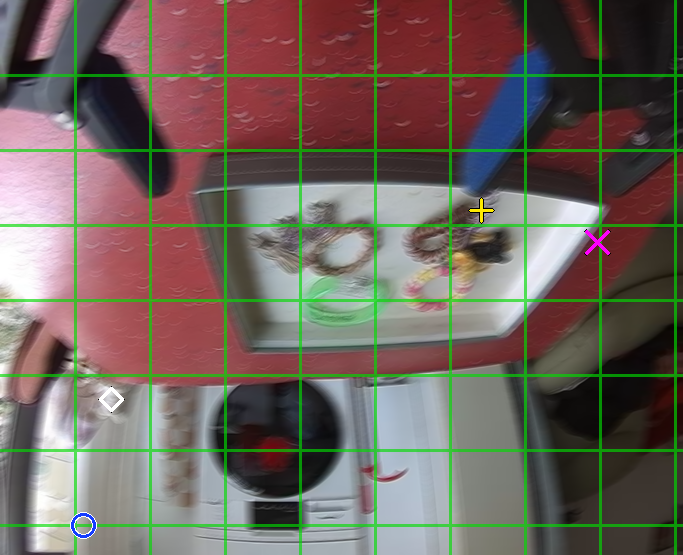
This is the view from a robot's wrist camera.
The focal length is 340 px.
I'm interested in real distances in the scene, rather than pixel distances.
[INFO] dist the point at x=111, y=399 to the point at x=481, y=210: 0.87 meters
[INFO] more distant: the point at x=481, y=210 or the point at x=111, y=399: the point at x=111, y=399
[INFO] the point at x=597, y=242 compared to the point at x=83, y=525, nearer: the point at x=597, y=242
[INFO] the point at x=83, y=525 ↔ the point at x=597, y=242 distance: 1.32 meters
